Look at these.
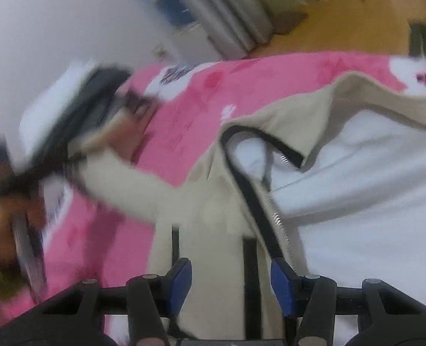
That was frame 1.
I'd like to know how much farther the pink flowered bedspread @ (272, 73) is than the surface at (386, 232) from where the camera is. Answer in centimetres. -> 22 cm
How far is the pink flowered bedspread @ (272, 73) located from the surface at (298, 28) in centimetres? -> 119 cm
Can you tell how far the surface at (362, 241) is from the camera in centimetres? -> 21 cm
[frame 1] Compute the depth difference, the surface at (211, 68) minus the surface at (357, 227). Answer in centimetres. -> 32 cm
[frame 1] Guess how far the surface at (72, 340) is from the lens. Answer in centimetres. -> 5 cm
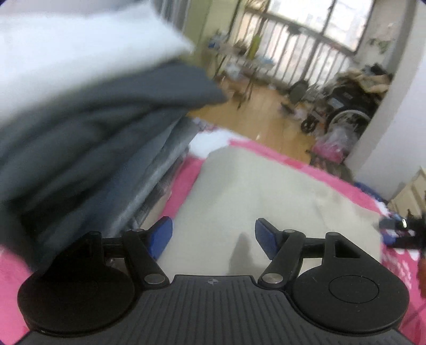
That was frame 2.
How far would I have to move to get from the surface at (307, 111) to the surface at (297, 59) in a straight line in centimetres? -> 97 cm
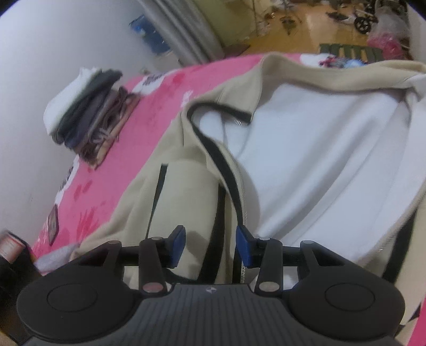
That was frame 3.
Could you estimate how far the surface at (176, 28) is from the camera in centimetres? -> 104 cm
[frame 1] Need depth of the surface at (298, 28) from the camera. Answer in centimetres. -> 134 cm
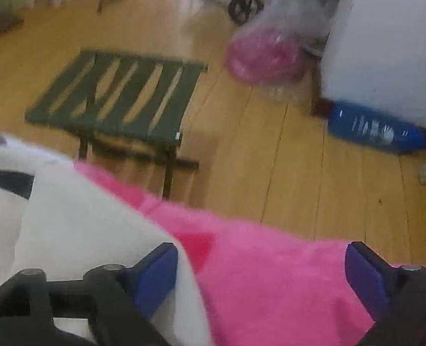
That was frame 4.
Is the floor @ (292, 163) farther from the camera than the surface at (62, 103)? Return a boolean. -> true
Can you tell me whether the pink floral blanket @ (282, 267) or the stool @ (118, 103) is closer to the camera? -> the pink floral blanket
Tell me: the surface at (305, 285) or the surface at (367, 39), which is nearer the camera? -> the surface at (305, 285)
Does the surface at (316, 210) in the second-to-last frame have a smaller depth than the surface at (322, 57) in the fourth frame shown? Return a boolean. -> true
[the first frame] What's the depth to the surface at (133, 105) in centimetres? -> 54 cm
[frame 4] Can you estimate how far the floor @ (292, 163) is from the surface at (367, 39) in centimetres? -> 40 cm
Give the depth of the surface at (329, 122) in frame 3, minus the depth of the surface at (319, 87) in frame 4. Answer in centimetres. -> -91 cm
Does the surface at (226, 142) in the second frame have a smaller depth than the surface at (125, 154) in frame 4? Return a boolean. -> true
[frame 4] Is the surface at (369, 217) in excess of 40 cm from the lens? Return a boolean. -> true
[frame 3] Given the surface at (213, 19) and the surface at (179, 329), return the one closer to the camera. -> the surface at (179, 329)
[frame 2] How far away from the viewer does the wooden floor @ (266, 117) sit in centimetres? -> 165 cm
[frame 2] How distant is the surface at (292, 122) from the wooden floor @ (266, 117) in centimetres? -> 28 cm
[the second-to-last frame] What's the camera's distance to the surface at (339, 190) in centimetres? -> 16 cm
